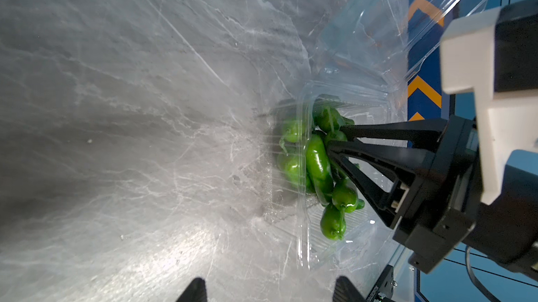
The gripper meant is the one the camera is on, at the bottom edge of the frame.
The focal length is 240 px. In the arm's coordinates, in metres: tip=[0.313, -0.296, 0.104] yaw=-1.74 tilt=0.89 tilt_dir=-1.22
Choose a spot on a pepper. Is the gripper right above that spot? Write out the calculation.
Pepper: at (332, 223)
Where the gripper would land: (175, 233)
Offset right in the image ~ 0.116 m
Offset up in the image ~ -0.013 m, ignoring height (the point only appears above the landing spot because of the viewpoint)
Image right, in the arm's axes = (cos(yaw), sin(yaw)) = (cos(-1.74), sin(-1.74)) = (-0.168, -0.986)
Image up, in the arm's axes = (-sin(yaw), cos(yaw)) = (0.986, -0.168)
Move = offset right * image right + offset up * image up = 0.116 * (-0.168, -0.986) + (-0.013) * (0.986, -0.168) = (-0.032, -0.112) m
New position = tip + move = (0.313, -0.296) + (-0.032, -0.112) = (0.281, -0.408) m
Distance to move = sqrt((-0.032)**2 + (-0.112)**2) = 0.116 m
Lined up (within 0.02 m)? 0.116 >= 0.02, so no
